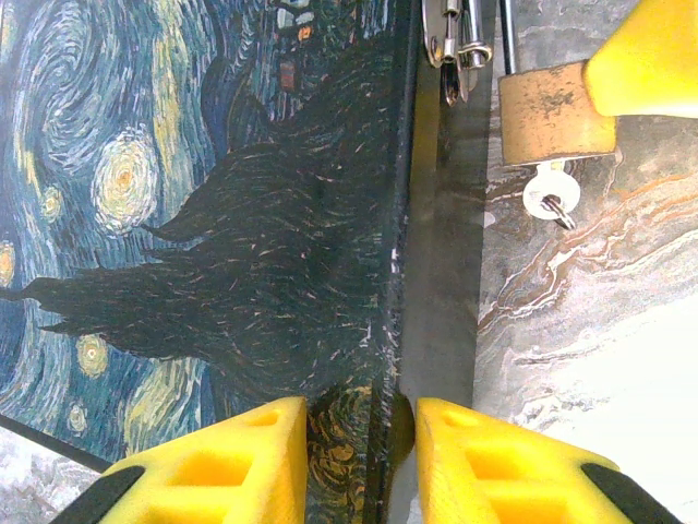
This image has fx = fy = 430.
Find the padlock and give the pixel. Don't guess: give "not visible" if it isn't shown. (555, 115)
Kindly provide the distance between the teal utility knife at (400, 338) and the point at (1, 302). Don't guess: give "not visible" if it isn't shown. not visible
